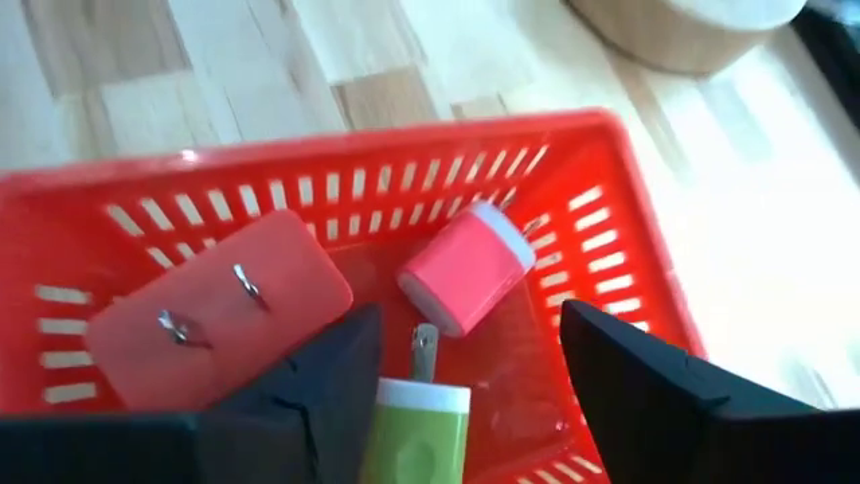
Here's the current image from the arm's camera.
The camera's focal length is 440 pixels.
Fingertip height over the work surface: 48mm
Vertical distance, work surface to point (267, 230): 56mm
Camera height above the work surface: 152mm
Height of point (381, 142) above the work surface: 53mm
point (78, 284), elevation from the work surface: 40mm
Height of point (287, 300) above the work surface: 56mm
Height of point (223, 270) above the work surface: 56mm
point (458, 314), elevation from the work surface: 26mm
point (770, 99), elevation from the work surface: 0mm
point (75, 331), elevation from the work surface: 40mm
